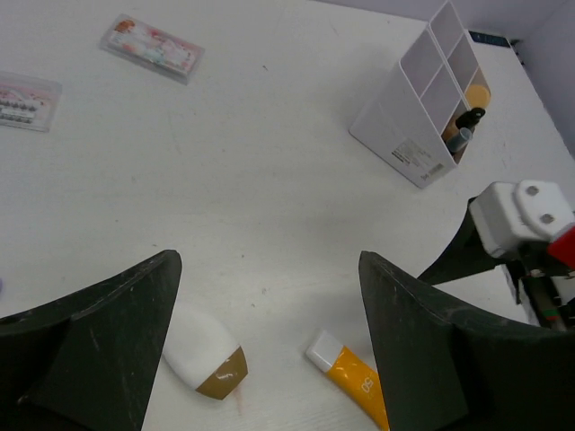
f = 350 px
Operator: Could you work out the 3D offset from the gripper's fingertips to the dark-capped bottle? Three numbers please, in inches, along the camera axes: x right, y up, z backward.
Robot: (10.0, 5.6, -12.8)
